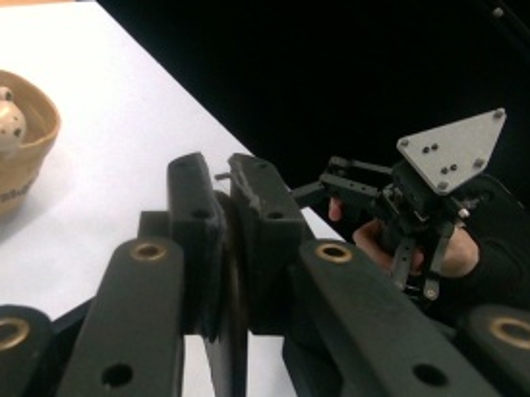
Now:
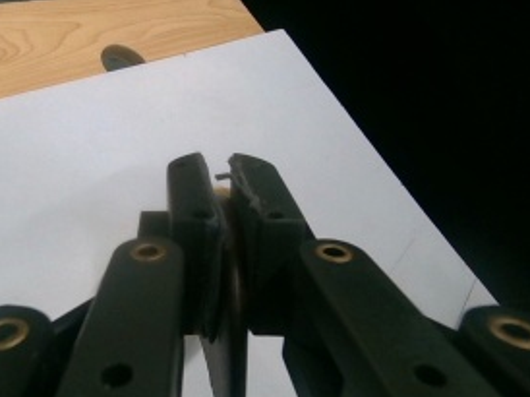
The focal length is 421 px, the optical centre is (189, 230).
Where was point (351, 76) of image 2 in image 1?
[192, 69]
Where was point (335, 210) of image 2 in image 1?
[154, 138]
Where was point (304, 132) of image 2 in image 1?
[120, 79]
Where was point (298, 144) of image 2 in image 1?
[114, 87]
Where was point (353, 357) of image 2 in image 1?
on the gripper
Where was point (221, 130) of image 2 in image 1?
[30, 70]
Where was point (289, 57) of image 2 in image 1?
[101, 22]
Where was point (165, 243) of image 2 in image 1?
on the gripper
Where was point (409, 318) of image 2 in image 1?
on the gripper
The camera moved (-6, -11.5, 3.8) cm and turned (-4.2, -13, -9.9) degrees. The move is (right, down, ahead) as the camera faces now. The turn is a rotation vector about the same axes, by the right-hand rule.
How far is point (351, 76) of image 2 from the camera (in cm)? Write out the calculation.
Same point in image 1: (192, 69)
Lens distortion: small
Without the rotation = (192, 69) rotated by (4.2, 13, 9.9) degrees = (323, 38)
Shift in y = 38 − 76 = -38 px
Pixels from centre = 38 − 230 = -192 px
Depth = (focal length × move down − pixels from centre × move ahead) ÷ shift = (421 × (-11.5) − (-192) × 3.8) ÷ (-38) = (-4841.5 − (-729.6)) ÷ (-38) = -4111.9 ÷ (-38) = 108.2 cm
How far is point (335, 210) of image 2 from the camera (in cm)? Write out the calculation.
Same point in image 1: (154, 138)
Lens distortion: small
Without the rotation = (154, 138) rotated by (4.2, 13, 9.9) degrees = (270, 107)
Shift in y = 107 − 210 = -103 px
Pixels from centre = 107 − 230 = -123 px
Depth = (focal length × move down − pixels from centre × move ahead) ÷ shift = (421 × (-11.5) − (-123) × 3.8) ÷ (-103) = (-4841.5 − (-467.4)) ÷ (-103) = -4374.1 ÷ (-103) = 42.5 cm
